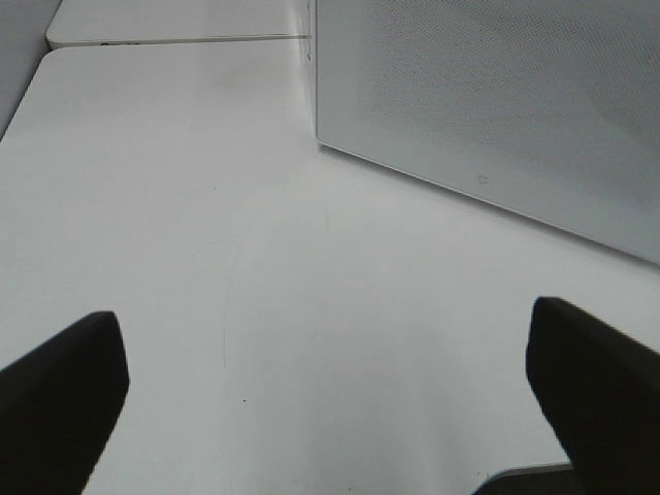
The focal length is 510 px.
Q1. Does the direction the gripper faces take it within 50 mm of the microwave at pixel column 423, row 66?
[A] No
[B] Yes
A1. A

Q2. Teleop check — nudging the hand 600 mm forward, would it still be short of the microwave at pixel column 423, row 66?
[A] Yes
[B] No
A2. B

